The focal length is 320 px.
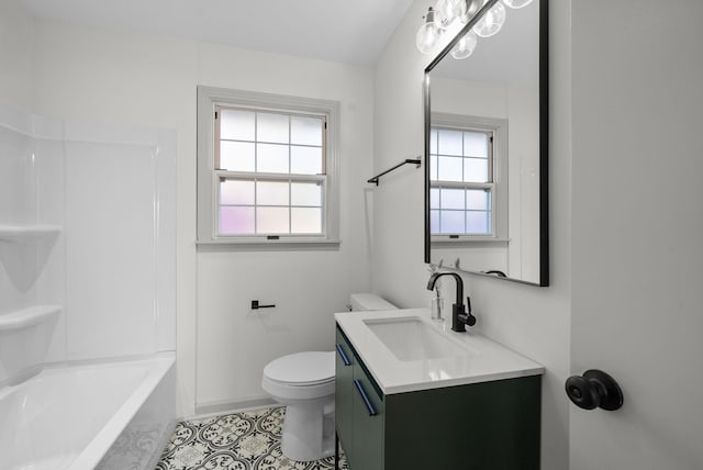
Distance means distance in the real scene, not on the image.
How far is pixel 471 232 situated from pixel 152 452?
79.7 inches

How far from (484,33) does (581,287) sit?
1.14m

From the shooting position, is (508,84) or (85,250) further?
(85,250)

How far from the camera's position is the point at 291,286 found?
242cm

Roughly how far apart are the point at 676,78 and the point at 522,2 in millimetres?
870

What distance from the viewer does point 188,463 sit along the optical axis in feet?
5.89

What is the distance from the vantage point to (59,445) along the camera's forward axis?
1782 millimetres

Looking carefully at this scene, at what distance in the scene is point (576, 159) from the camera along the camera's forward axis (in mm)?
593

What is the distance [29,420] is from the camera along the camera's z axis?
177 cm

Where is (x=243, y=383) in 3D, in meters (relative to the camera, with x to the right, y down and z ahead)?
(-0.79, 1.08, 2.33)

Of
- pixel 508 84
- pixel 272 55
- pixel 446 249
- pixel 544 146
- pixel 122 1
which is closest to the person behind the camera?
pixel 544 146

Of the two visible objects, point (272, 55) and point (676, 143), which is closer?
point (676, 143)

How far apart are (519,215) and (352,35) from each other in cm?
179

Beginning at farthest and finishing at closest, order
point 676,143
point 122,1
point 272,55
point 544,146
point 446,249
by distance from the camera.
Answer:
point 272,55 > point 122,1 > point 446,249 > point 544,146 > point 676,143

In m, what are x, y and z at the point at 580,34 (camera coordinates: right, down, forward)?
(0.42, -0.37, 0.58)

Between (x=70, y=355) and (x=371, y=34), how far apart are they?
9.55 ft

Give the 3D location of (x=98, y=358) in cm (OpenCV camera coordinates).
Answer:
(-167, 81, 211)

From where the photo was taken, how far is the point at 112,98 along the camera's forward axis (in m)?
2.12

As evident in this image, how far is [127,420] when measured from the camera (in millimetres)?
1465

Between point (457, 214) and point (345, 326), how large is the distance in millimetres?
722

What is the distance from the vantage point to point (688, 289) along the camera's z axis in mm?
430

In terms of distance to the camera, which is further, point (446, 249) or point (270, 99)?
point (270, 99)

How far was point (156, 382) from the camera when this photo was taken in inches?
73.7
